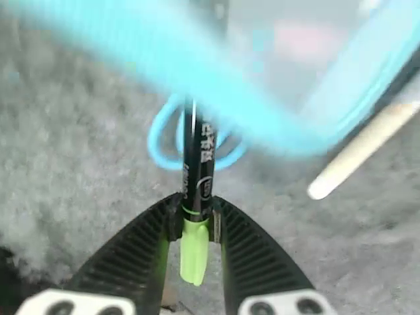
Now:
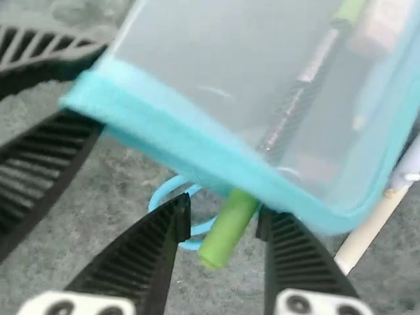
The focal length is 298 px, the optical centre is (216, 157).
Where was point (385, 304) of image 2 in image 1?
[363, 222]
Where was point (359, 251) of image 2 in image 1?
[345, 170]
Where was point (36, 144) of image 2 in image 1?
on the gripper
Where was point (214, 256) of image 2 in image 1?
moved
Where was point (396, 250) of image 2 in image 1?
[388, 171]
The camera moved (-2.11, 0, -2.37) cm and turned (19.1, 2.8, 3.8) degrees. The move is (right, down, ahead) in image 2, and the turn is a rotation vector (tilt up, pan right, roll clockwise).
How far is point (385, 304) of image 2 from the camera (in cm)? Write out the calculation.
Same point in image 1: (363, 222)
Lens distortion: small
With the camera's turn undone = (363, 222) rotated by (-19.1, -2.8, -3.8) degrees = (371, 324)
Shift in y = 324 - 304 = 20 px
Pixels from centre = 324 - 157 = 167 px
Depth = (focal length * move down - pixels from centre * move ahead) / shift = (298 * 0 - 167 * (-2.37)) / 20 = (0 - (-395.79)) / 20 = 395.79 / 20 = 19.8 cm
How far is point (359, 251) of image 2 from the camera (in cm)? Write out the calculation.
Same point in image 1: (345, 170)
Lens distortion: small
With the camera's turn undone = (345, 170) rotated by (-19.1, -2.8, -3.8) degrees = (340, 265)
Shift in x = 340 - 359 = -19 px
Pixels from centre = 340 - 216 = 124 px
Depth = (focal length * move right - pixels from centre * move ahead) / shift = (298 * (-2.11) - 124 * (-2.37)) / (-19) = (-628.78 - (-293.88)) / (-19) = -334.9 / (-19) = 17.6 cm
